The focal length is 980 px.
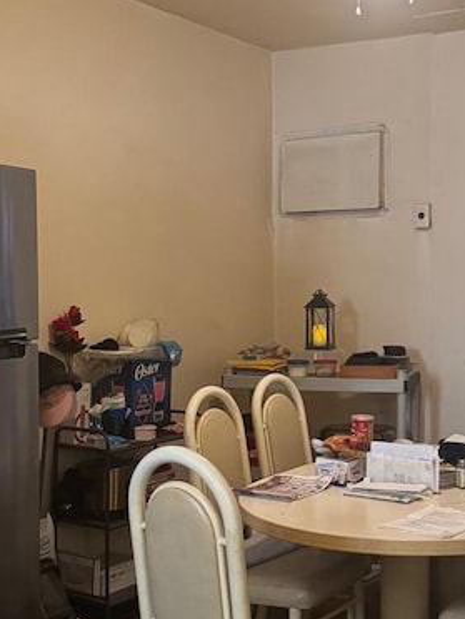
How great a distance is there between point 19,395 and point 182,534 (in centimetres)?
101

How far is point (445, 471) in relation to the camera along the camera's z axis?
9.15 ft

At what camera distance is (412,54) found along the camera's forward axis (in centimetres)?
459

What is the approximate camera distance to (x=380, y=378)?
170 inches

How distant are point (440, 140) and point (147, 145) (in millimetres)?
1371

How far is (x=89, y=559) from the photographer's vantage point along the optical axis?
3674 mm

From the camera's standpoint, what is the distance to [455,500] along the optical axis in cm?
260

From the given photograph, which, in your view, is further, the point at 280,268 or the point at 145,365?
the point at 280,268

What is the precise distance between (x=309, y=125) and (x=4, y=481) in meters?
2.77

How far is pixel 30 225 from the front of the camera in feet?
9.29

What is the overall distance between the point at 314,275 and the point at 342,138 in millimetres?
701

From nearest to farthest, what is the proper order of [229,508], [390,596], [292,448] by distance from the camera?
[229,508], [390,596], [292,448]

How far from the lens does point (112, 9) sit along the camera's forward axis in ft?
13.1

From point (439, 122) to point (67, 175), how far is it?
1781 mm

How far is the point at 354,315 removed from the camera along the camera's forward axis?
4830 mm

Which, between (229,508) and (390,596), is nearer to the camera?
(229,508)

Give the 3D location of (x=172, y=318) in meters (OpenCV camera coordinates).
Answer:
(-0.26, 0.04, 4.34)

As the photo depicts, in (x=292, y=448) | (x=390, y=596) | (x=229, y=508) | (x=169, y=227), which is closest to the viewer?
(x=229, y=508)

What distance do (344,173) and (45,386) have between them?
81.6 inches

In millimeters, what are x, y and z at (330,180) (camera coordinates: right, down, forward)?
(491, -642, 4813)

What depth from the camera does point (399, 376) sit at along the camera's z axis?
4.31 m

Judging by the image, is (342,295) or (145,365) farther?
(342,295)

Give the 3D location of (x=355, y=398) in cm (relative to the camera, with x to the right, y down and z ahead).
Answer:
(62, 44, 485)
